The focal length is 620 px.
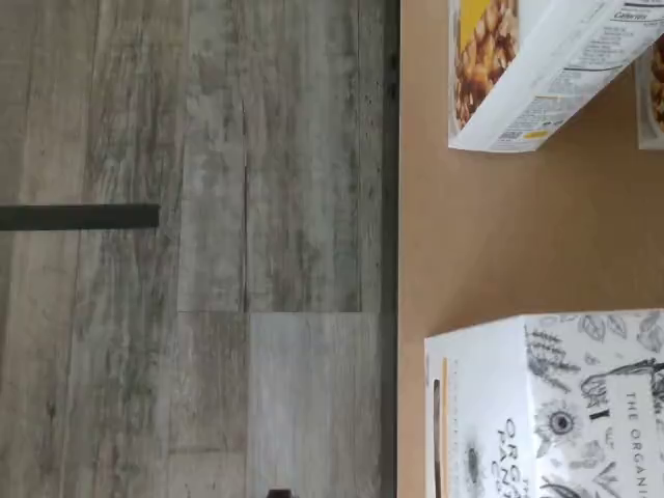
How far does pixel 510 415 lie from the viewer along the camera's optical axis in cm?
22.2

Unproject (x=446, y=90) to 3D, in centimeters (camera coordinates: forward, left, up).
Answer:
(42.0, -7.1, 11.3)

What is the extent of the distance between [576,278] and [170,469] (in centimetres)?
30.1

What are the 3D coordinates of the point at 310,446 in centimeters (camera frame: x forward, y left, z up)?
(44.5, 2.1, -13.2)

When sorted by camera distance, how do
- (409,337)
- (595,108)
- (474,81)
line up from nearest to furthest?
(474,81) → (409,337) → (595,108)

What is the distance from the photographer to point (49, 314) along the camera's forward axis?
0.449 m

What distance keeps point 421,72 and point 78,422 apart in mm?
336

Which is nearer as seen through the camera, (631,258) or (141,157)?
(631,258)

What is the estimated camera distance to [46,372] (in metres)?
0.442

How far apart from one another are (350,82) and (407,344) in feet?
0.730

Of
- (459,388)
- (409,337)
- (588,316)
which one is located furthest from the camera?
(409,337)

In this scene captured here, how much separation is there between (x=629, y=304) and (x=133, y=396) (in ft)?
1.110

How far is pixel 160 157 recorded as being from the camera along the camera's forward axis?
474 millimetres

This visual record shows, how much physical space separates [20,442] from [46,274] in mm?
117

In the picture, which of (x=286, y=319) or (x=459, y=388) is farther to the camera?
(x=286, y=319)

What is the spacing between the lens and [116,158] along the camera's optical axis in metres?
0.472

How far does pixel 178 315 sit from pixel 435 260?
0.190 metres

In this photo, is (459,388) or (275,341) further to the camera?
(275,341)

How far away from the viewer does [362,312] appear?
464 mm

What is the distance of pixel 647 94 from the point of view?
1.337 ft

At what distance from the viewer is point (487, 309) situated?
394 millimetres

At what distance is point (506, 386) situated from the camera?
0.741 feet

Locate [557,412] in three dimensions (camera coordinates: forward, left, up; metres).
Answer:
(0.204, -0.070, -0.049)
